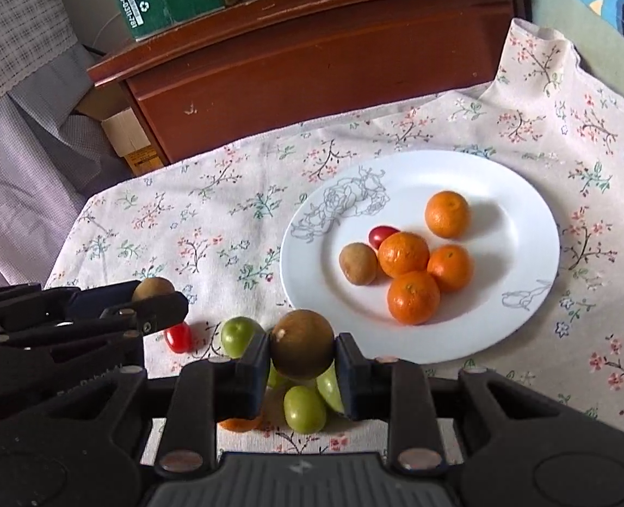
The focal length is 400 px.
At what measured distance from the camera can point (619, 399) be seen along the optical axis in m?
0.171

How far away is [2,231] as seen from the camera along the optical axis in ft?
1.835

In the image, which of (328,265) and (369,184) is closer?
(328,265)

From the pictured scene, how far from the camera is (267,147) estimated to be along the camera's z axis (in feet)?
1.421

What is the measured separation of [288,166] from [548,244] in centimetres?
26.0

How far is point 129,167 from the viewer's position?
0.646m

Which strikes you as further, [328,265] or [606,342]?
[328,265]

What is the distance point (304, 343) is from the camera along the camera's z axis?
0.133 metres

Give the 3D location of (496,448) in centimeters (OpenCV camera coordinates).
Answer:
(3.1, 3.3, 5.7)

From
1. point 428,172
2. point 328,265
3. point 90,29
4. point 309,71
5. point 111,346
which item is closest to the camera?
point 111,346

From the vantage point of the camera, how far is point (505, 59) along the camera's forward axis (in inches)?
13.27

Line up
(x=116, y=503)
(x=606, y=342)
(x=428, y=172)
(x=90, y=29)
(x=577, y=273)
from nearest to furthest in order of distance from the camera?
1. (x=116, y=503)
2. (x=606, y=342)
3. (x=577, y=273)
4. (x=428, y=172)
5. (x=90, y=29)

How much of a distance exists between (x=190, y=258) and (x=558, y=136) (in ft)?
1.210

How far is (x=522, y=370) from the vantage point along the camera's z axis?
208 millimetres

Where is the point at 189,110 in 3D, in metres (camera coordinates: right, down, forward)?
(-0.139, -0.163, 0.426)

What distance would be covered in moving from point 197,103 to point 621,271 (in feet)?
1.433

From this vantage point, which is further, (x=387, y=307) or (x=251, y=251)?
(x=251, y=251)

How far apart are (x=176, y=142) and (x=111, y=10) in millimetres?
509

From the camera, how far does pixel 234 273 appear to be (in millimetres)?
326

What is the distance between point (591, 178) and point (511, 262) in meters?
0.124

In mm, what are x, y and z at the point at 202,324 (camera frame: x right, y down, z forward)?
(-84, 55, 302)

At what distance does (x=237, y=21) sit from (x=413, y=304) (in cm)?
30.2

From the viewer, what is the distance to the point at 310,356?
0.133 meters
